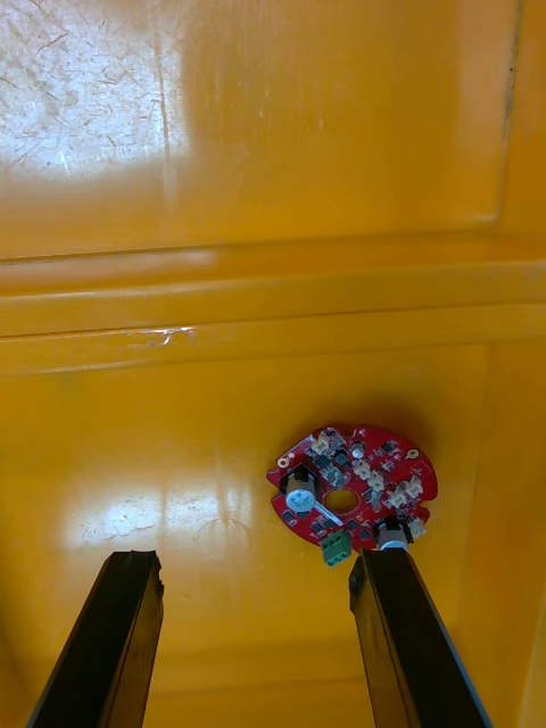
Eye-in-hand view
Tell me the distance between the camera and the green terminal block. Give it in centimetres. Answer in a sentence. The estimated depth of the green terminal block from the camera is 25.5cm.
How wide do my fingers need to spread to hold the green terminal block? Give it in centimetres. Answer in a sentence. The physical width of the green terminal block comes out to 1.8cm.
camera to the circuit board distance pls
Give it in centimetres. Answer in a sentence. The scene depth at the circuit board is 24.1cm.
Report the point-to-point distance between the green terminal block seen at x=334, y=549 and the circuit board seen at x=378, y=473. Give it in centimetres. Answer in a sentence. The straight-line distance between the green terminal block seen at x=334, y=549 and the circuit board seen at x=378, y=473 is 5.4cm.
